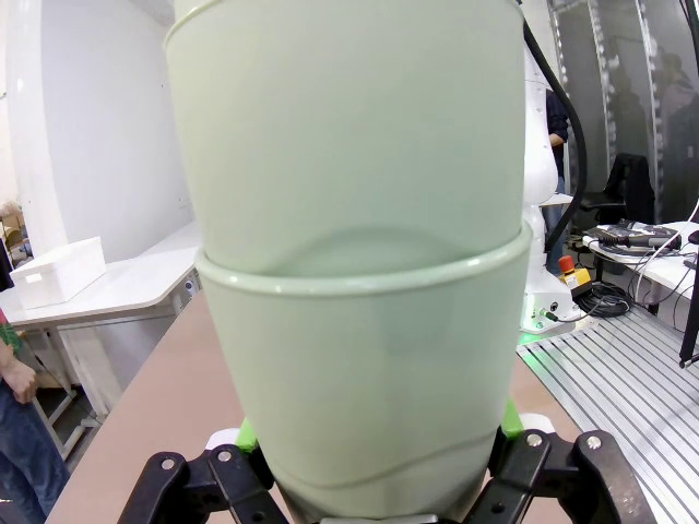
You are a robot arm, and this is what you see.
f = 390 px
**So how far away from us is the held cups located at 359,272 in this picture? No need to be exact.**
0.07m

**nearer the camera? the spot at 142,102 or the spot at 236,414**
the spot at 236,414

**Looking at this photo, what's the depth of the spot at 679,192? No need to be exact.**
2.37m

**Is the spot at 338,207 less than 0.08m from the camera?**
yep

**Of the spot at 690,203 and the spot at 543,390, which lies nearer to the camera?**
the spot at 543,390

**What's the range from the camera to the spot at 272,318? No need to be exact.**
0.07m

**What is the true 3D distance from the spot at 338,207 to the held cups located at 359,272? No need to be exact.**
0.01m

**Measure the straight-line distance from the spot at 679,192 to the spot at 690,203. No need to be exact.**
0.14m

